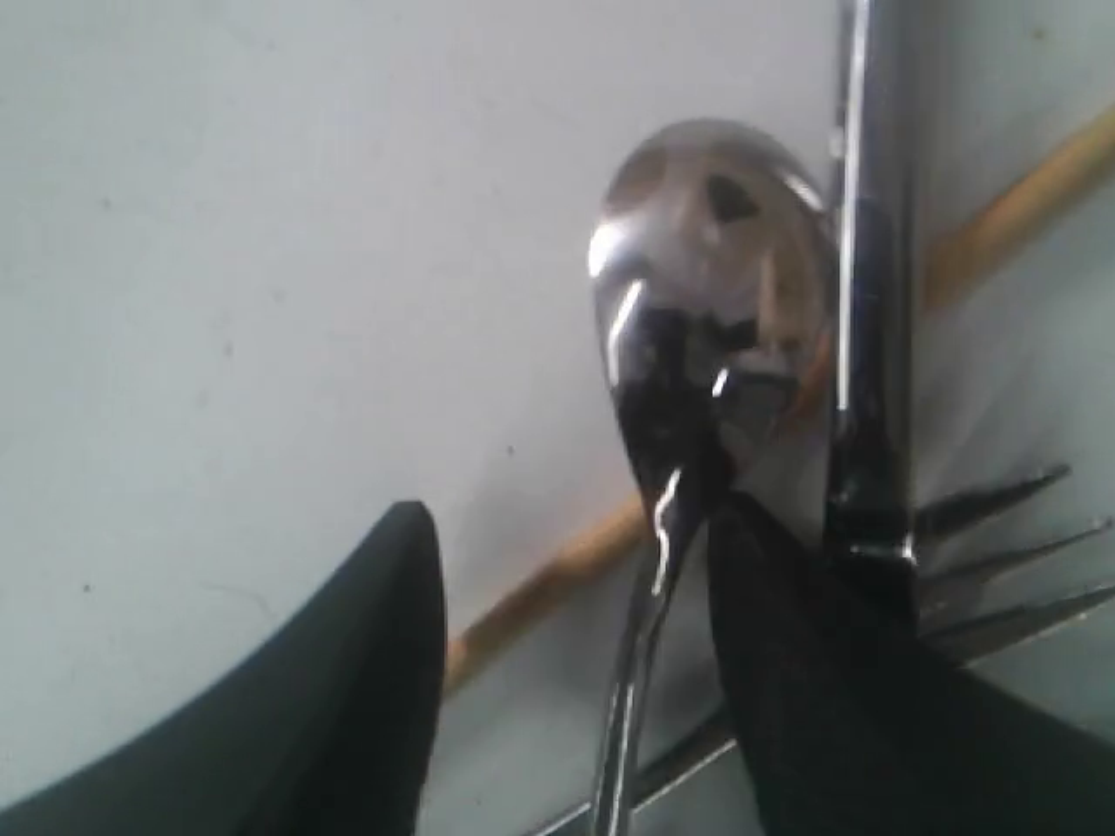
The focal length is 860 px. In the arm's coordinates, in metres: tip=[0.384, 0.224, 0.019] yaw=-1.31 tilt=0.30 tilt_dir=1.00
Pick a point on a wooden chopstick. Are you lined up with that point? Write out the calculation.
Wooden chopstick: pixel (558, 584)
Spot straight below the gripper: (563, 583)
Offset right in the picture ≈ 0.000 m
Offset up in the picture ≈ 0.000 m
Picture right, in the arm's axes = (cos(yaw), sin(yaw)) = (cos(-1.31), sin(-1.31)) = (0.258, -0.966)
Picture up, in the arm's axes = (-sin(yaw), cos(yaw)) = (0.966, 0.258)
Move = offset right · picture right + offset up · picture up = 0.000 · (0.258, -0.966) + 0.000 · (0.966, 0.258) = (0.000, 0.000) m
Goal = tip + move = (0.384, 0.224) + (0.000, 0.000) = (0.384, 0.224) m
Length of the move = √(0.000² + 0.000²) = 0.000 m
Lined up (within 0.02 m)? 0.000 < 0.02, so yes
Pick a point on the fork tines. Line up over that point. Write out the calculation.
Fork tines: pixel (1011, 558)
Spot straight below the gripper: (563, 583)
Offset right in the picture ≈ 0.062 m
Offset up in the picture ≈ 0.009 m
Picture right, in the arm's axes = (cos(yaw), sin(yaw)) = (cos(-1.31), sin(-1.31)) = (0.258, -0.966)
Picture up, in the arm's axes = (-sin(yaw), cos(yaw)) = (0.966, 0.258)
Move = offset right · picture right + offset up · picture up = 0.062 · (0.258, -0.966) + 0.009 · (0.966, 0.258) = (0.025, -0.058) m
Goal = tip + move = (0.384, 0.224) + (0.025, -0.058) = (0.409, 0.166) m
Length of the move = √(0.025² + (-0.058)²) = 0.063 m
Lined up to begin with (within 0.02 m)? 0.063 ≥ 0.02, so no
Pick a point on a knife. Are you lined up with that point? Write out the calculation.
Knife: pixel (871, 262)
Spot straight below the gripper: (563, 583)
Offset right in the picture ≈ 0.040 m
Offset up in the picture ≈ 0.049 m
Picture right, in the arm's axes = (cos(yaw), sin(yaw)) = (cos(-1.31), sin(-1.31)) = (0.258, -0.966)
Picture up, in the arm's axes = (-sin(yaw), cos(yaw)) = (0.966, 0.258)
Move = offset right · picture right + offset up · picture up = 0.040 · (0.258, -0.966) + 0.049 · (0.966, 0.258) = (0.058, -0.026) m
Goal = tip + move = (0.384, 0.224) + (0.058, -0.026) = (0.442, 0.198) m
Length of the move = √(0.058² + (-0.026)²) = 0.064 m
Lined up (within 0.02 m)? 0.064 ≥ 0.02, so no
